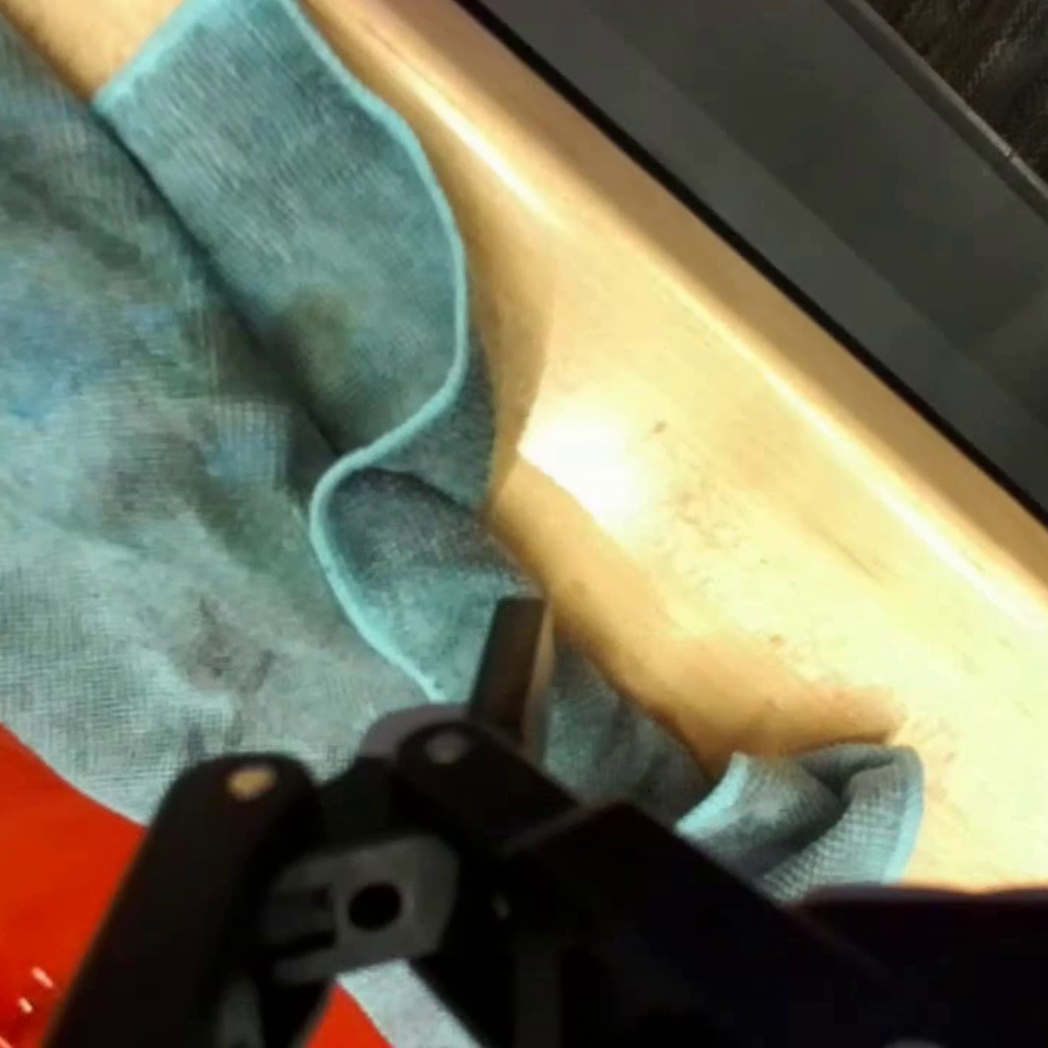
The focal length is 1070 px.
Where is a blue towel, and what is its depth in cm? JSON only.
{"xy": [106, 417], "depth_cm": 23.4}
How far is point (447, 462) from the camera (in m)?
0.22
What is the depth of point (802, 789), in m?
0.23
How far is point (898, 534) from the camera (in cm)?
22.4
